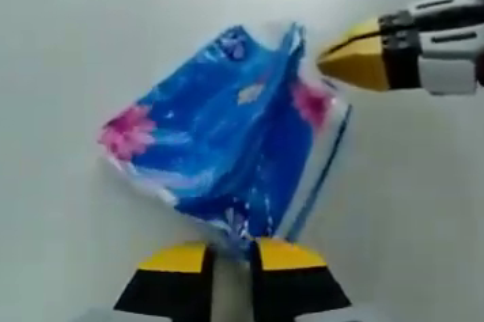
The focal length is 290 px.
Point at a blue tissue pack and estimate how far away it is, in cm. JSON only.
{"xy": [218, 140], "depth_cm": 14.3}
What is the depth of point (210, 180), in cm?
12.5
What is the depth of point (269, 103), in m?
0.15
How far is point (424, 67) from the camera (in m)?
0.12
